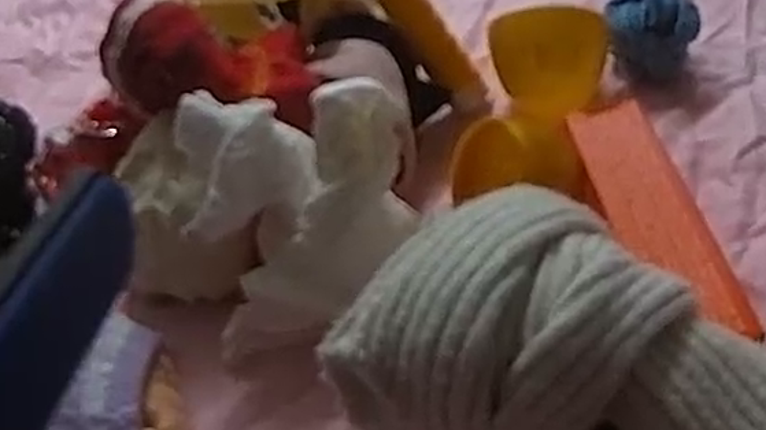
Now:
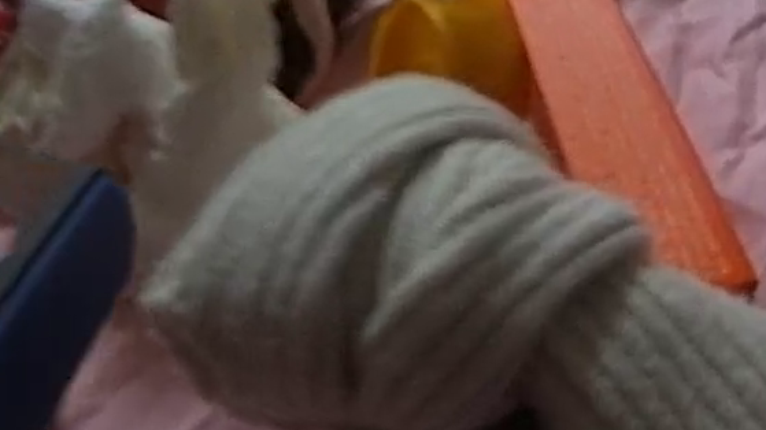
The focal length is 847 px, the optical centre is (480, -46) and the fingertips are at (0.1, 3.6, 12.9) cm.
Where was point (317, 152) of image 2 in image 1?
[469, 242]
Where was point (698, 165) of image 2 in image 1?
[719, 252]
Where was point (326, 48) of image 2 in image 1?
[412, 153]
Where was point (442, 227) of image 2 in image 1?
[569, 293]
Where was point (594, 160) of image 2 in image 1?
[643, 247]
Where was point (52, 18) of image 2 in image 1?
[207, 124]
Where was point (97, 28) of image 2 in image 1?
[251, 135]
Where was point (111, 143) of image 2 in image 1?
[249, 226]
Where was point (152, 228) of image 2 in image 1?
[288, 292]
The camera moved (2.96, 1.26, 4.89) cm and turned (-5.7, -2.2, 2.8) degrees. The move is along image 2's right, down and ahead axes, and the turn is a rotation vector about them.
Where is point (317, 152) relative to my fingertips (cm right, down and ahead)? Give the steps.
Same point in image 1: (469, 242)
Lens distortion: small
Without the rotation = (469, 242) rotated by (5.7, 2.2, -2.8) degrees = (513, 150)
Disparity in x = 513 - 317 = 196 px
Pixels from centre = 513 - 480 = 33 px
Depth = (focal length * move right - pixels from centre * move ahead) / disparity = (847 * 2.96 - 33 * 4.89) / 196 = (2507.12 - 161.37) / 196 = 2345.75 / 196 = 12.0 cm
Right of the camera = (x - centre x) * depth / focal length = (317 - 480) * 12.0 / 847 = -2.3 cm
Down from the camera = (y - centre y) * depth / focal length = (152 - (-46)) * 12.0 / 847 = 2.8 cm
From the fingertips = (right, down, depth) - fingertips = (-2.3, 2.8, 12.0) - (0.1, 3.6, 12.9) = (-2.4, -0.8, -0.9) cm
Would the fingertips close on that exact spot? maybe
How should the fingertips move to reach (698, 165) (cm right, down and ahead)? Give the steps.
Same point in image 1: (719, 252)
Lens distortion: too large to triangulate
Depth: about 14.5 cm
Right of the camera: about 3.9 cm
Down from the camera: about 3.8 cm
From the fingertips = (right, down, depth) - fingertips = (3.9, 3.8, 14.5) - (0.1, 3.6, 12.9) = (3.8, 0.2, 1.6) cm
Would the fingertips close on that exact spot? maybe
